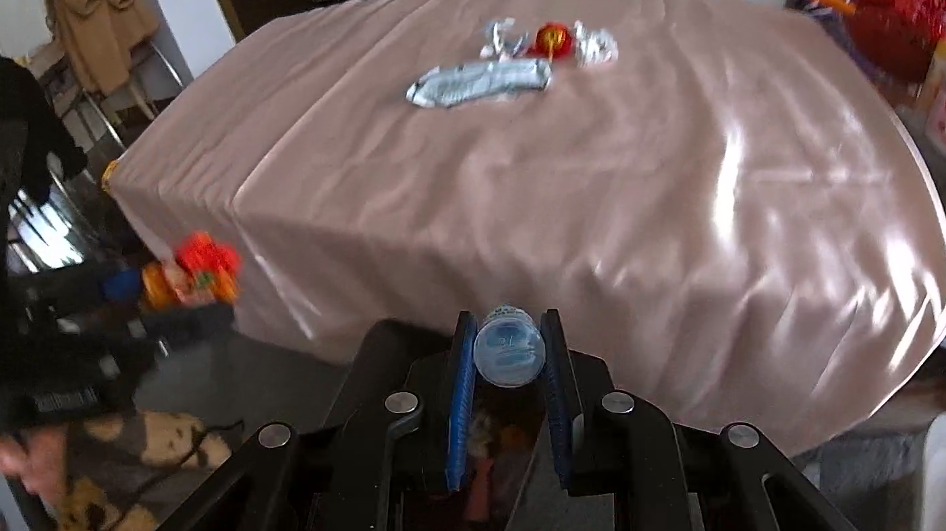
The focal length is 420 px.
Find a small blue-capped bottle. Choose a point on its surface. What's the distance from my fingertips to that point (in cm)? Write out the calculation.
Where the fingertips would meet: pixel (507, 338), depth ≈ 12.9 cm
Small blue-capped bottle: pixel (509, 345), depth ≈ 10.6 cm
Forward = object depth - fingertip depth = 10.6 - 12.9 = -2.3 cm
Right of the fingertips ≈ 0.0 cm
Down from the fingertips ≈ -0.5 cm
Straight-line distance = sqrt(forward^2 + right^2 + down^2) = sqrt((-2.3)^2 + 0.0^2 + (-0.5)^2) = 2.4 cm
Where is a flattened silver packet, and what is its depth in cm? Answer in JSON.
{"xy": [482, 82], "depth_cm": 35.3}
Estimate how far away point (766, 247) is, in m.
0.21
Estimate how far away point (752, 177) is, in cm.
25.2
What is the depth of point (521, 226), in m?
0.25
